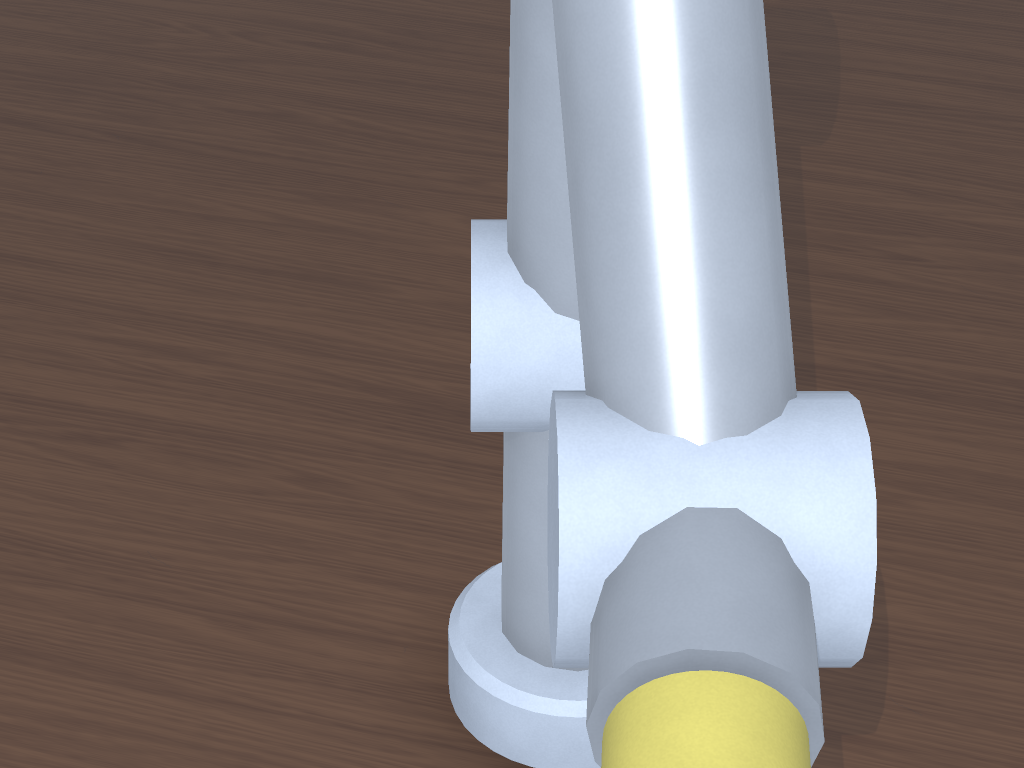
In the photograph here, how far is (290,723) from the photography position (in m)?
0.74

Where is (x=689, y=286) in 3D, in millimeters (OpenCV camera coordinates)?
(42, -23, 484)

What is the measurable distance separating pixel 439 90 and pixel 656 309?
2.263 ft

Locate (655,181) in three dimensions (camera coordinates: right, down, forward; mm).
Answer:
(34, -49, 485)

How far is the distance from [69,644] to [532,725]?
0.19m

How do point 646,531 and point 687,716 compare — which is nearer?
point 687,716

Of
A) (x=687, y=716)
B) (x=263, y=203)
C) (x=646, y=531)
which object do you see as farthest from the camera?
(x=263, y=203)

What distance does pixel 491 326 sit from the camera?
626mm

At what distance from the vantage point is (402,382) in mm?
917

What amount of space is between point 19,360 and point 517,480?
1.116 ft

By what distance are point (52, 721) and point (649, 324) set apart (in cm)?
35.0

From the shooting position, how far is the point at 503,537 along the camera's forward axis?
70.3 centimetres

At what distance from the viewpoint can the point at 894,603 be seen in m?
0.80

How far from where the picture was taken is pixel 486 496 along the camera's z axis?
84.9 cm

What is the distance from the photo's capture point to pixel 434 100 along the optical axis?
114.4 centimetres

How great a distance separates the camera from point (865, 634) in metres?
0.49

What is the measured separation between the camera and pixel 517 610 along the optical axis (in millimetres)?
709

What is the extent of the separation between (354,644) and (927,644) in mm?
220

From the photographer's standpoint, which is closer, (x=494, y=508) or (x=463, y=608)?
(x=463, y=608)

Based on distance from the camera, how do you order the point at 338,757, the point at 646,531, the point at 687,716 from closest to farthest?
the point at 687,716 < the point at 646,531 < the point at 338,757

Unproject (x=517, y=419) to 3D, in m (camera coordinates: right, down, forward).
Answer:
(0.002, 0.011, 0.643)

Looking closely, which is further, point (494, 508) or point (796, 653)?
point (494, 508)
